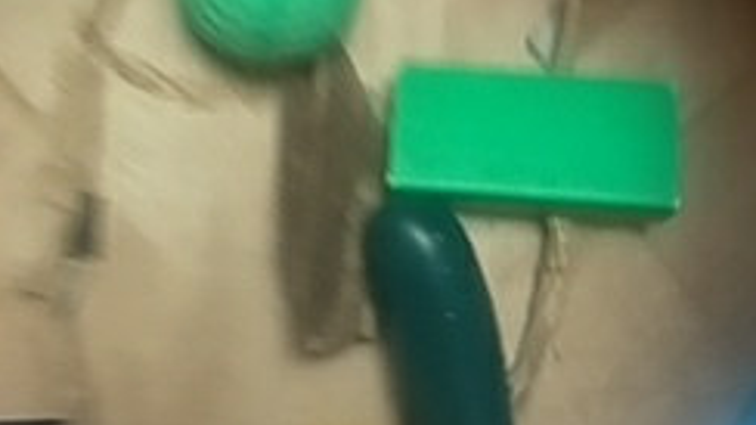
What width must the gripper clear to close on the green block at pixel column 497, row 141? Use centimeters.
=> about 2.8 centimeters
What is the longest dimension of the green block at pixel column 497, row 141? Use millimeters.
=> about 61 millimeters
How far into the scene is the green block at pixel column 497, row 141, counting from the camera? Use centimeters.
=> about 21.1 centimeters
